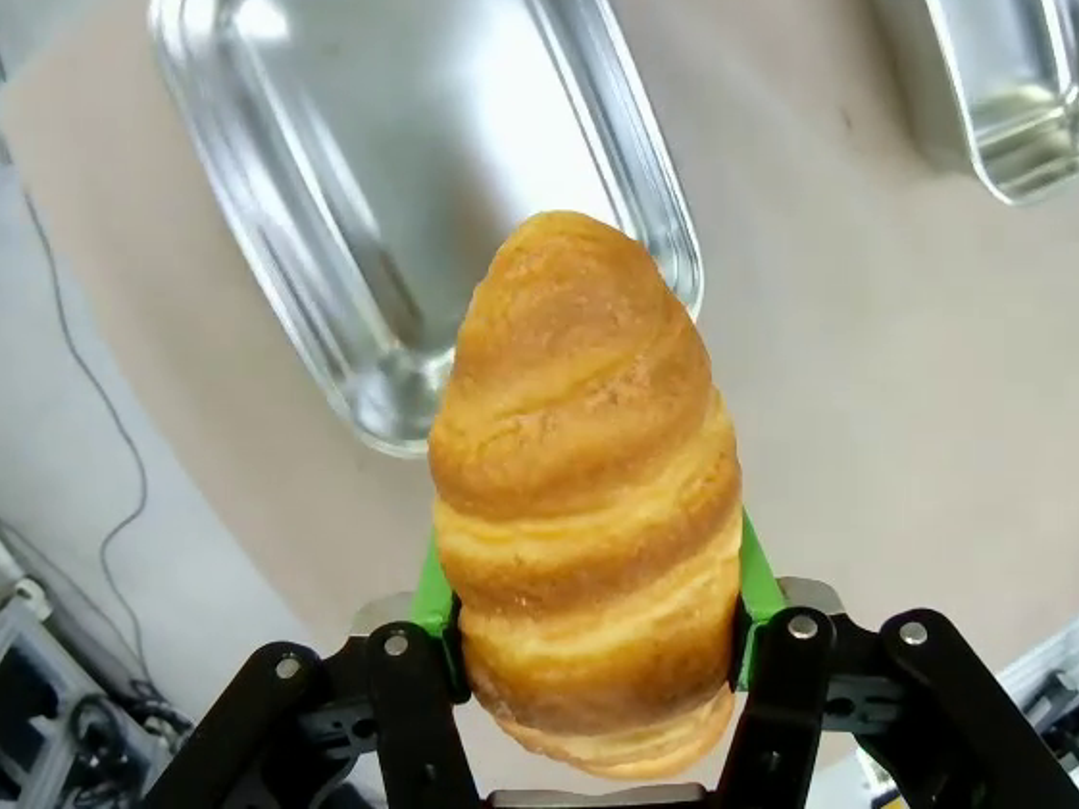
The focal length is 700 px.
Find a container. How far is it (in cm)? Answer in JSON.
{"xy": [410, 137], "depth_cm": 24.3}
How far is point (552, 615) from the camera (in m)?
0.103
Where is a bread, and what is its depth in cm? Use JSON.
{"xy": [585, 492], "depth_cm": 10.1}
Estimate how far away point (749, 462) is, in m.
0.310
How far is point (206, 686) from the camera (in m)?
1.473
